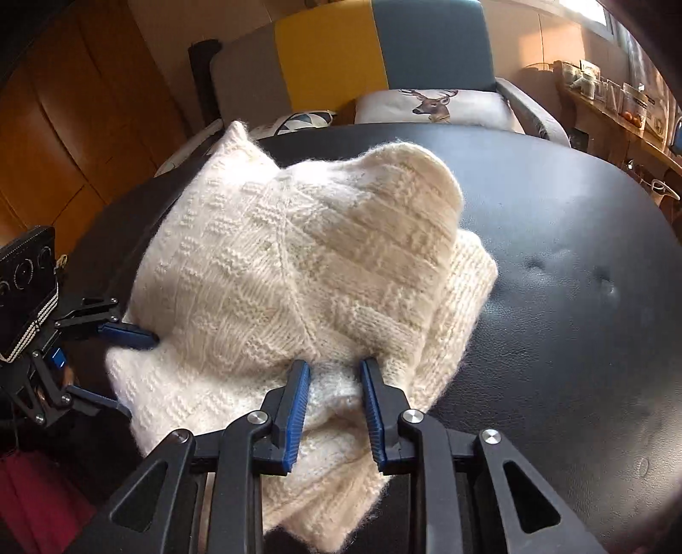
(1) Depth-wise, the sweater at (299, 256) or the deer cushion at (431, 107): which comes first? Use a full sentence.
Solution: In this photo, of the sweater at (299, 256) and the deer cushion at (431, 107), the one closer to the camera is the sweater.
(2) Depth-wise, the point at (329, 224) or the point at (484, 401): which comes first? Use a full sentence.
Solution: In this photo, of the point at (329, 224) and the point at (484, 401), the one closer to the camera is the point at (329, 224).
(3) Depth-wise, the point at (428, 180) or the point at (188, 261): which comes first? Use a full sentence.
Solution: In this photo, of the point at (428, 180) and the point at (188, 261), the one closer to the camera is the point at (428, 180).
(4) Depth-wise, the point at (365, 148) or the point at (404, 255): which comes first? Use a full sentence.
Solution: In this photo, of the point at (365, 148) and the point at (404, 255), the one closer to the camera is the point at (404, 255).
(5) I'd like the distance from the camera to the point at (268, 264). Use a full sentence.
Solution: The point at (268, 264) sits 110 millimetres from the camera.
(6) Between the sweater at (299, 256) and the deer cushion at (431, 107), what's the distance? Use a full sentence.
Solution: The distance separating the sweater at (299, 256) and the deer cushion at (431, 107) is roughly 722 millimetres.
